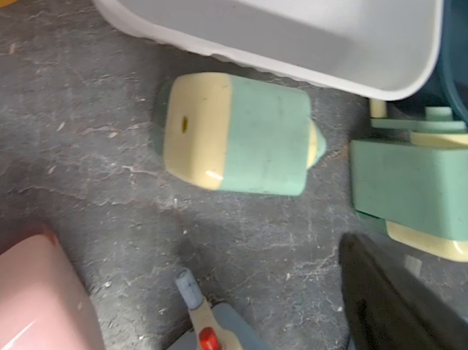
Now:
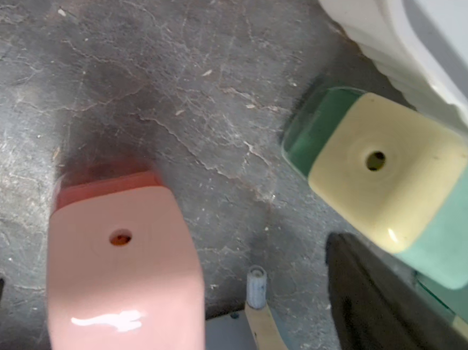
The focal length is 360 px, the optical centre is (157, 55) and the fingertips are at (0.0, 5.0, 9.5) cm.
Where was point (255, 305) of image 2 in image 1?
[193, 306]
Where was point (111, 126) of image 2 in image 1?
out of view
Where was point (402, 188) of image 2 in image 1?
[195, 134]
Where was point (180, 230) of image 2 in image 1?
[39, 259]
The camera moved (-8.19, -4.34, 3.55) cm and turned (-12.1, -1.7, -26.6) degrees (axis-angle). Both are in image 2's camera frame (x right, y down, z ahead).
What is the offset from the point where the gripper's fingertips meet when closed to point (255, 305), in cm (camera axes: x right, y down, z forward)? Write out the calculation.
Match in image 1: (193, 306)
Lens distortion: small
With the camera's turn undone = (193, 306) rotated by (12.1, 1.7, 26.6) degrees = (112, 201)
Parallax in x = 112 − 255 = -143 px
Pixels from centre = 112 − 157 = -45 px
Depth = (focal length × move right − pixels from centre × move ahead) / parallax = (360 × (-8.19) − (-45) × 3.55) / (-143) = (-2948.4 − (-159.75)) / (-143) = -2788.65 / (-143) = 19.5 cm
Right of the camera ≈ 5.3 cm
Down from the camera ≈ 12.7 cm
From the fingertips = (right, down, depth) − fingertips = (5.3, 12.7, 19.5) − (0.0, 5.0, 9.5) = (5.3, 7.7, 10.0) cm
If I closed now, would that point be between the fingertips? no
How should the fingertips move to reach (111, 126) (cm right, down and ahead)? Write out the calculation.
Match in image 1: out of view, so can't triangulate
Depth by eye ≈ 18.4 cm
Right of the camera ≈ -2.3 cm
Down from the camera ≈ 3.4 cm
From the fingertips = (right, down, depth) − fingertips = (-2.3, 3.4, 18.4) − (0.0, 5.0, 9.5) = (-2.3, -1.6, 8.9) cm
If I closed now, would that point be between the fingertips? no
